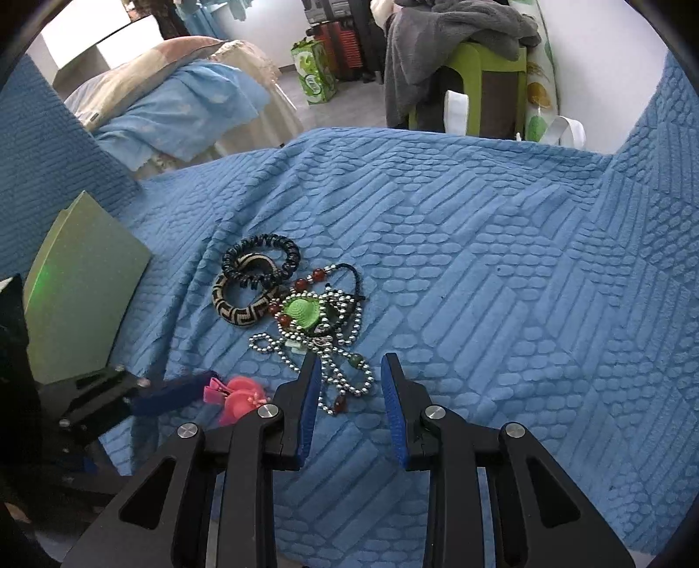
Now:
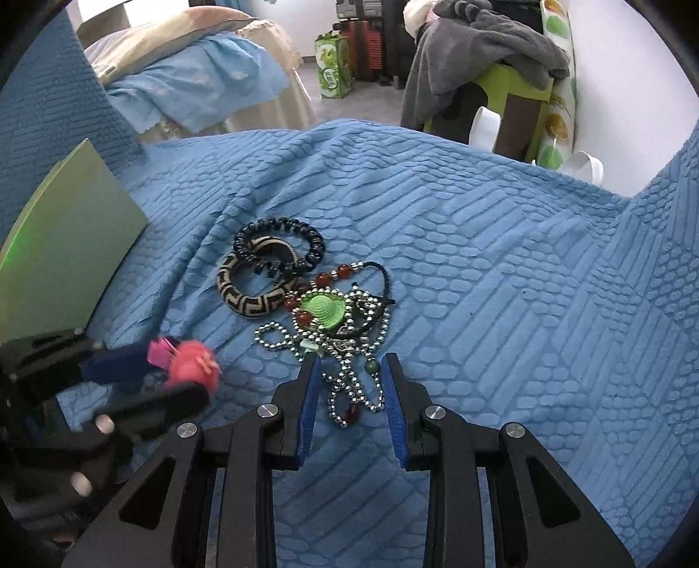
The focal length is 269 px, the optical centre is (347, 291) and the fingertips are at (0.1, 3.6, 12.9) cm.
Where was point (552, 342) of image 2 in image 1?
[534, 315]
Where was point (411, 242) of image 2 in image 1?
[379, 238]
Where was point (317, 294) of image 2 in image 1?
[296, 299]
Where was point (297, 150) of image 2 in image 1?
[272, 169]
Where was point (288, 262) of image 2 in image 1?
[267, 274]
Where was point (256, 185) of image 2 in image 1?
[238, 209]
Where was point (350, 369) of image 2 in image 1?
[331, 362]
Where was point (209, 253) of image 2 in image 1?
[204, 275]
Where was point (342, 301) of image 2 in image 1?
[317, 302]
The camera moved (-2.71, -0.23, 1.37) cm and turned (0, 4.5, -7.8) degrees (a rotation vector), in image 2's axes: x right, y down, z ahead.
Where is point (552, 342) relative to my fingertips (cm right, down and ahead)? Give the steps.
Same point in image 1: (534, 315)
Lens distortion: too large to triangulate
Depth: about 12.6 cm
Right of the camera: about 12.5 cm
Down from the camera: about 3.1 cm
Offset = (right, down, depth) - fingertips = (12.5, 3.1, 12.6) - (0.1, 3.6, 12.9) = (12.4, -0.5, -0.3) cm
Between the fingers? no
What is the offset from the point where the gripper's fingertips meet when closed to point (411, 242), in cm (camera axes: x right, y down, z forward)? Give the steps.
Same point in image 1: (379, 238)
Lens distortion: small
With the camera's turn undone = (379, 238) rotated by (0, -4.5, 7.8) degrees = (365, 242)
Parallax in x = 365 - 411 = -46 px
Pixels from centre = 365 - 347 = 18 px
Depth = (focal length * move right - pixels from centre * move ahead) / parallax = (269 * (-2.71) - 18 * 1.37) / (-46) = (-728.99 - 24.66) / (-46) = -753.65 / (-46) = 16.4 cm
Right of the camera: about 4.1 cm
Down from the camera: about -3.1 cm
Offset = (right, down, depth) - fingertips = (4.1, -3.1, 16.4) - (0.1, 3.6, 12.9) = (4.0, -6.7, 3.5) cm
Between the fingers? no
